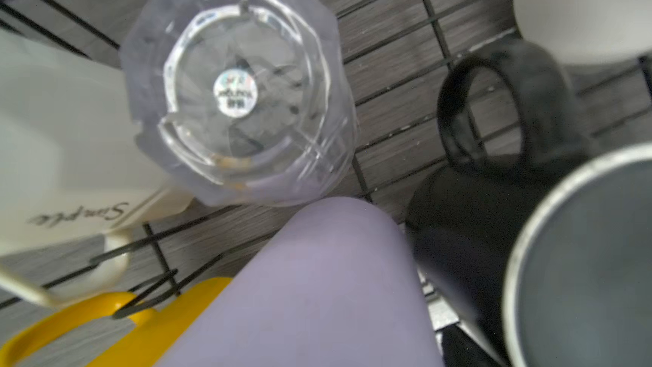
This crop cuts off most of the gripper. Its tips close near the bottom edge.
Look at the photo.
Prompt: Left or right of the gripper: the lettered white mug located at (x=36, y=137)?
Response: Left

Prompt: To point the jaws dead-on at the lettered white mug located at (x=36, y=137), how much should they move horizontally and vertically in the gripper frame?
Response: 8.6 cm to the left; 6.9 cm up

